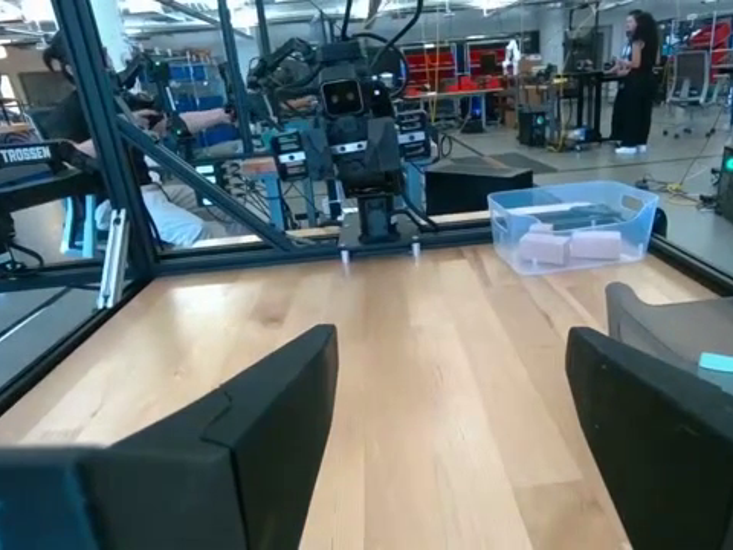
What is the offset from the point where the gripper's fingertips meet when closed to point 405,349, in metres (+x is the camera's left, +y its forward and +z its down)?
(-0.021, 0.380, 0.055)

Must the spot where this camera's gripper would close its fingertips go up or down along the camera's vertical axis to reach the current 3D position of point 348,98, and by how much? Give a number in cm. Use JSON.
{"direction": "up", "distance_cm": 22.7}

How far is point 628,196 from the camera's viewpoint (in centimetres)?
66.7

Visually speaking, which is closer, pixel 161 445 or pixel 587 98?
pixel 161 445

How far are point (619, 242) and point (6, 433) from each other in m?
0.697

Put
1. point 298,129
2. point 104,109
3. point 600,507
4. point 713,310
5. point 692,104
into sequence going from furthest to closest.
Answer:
1. point 692,104
2. point 104,109
3. point 298,129
4. point 713,310
5. point 600,507

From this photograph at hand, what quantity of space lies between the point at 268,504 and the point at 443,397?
1.150ft

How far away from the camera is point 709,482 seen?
0.061m

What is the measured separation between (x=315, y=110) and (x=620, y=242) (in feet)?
1.417

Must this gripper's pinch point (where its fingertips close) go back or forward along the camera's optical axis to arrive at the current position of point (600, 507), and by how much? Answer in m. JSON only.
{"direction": "forward", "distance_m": 0.174}

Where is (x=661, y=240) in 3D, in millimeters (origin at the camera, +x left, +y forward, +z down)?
(-399, 633, -47)

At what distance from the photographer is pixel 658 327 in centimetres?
40.0

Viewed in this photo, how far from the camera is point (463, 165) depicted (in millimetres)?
2639

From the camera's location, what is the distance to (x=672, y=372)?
3.10 inches

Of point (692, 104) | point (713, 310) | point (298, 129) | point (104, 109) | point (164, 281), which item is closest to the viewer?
point (713, 310)

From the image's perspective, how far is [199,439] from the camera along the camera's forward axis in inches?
2.48

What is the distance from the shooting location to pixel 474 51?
179.79 inches

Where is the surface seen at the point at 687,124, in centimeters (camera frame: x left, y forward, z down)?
(-308.9, 446.6, -144.7)

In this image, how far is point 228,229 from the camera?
0.913m

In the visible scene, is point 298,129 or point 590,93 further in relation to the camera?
point 590,93

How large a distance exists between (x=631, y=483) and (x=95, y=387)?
0.528 m

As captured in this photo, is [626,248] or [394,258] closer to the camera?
[626,248]

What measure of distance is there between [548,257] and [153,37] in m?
3.977

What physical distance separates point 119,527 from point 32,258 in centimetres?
98.7

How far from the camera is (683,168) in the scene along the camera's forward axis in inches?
146.79

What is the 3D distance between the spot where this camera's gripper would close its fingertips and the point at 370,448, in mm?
274

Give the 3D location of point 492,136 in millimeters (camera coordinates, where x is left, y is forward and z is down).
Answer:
(-1246, 4756, -1361)
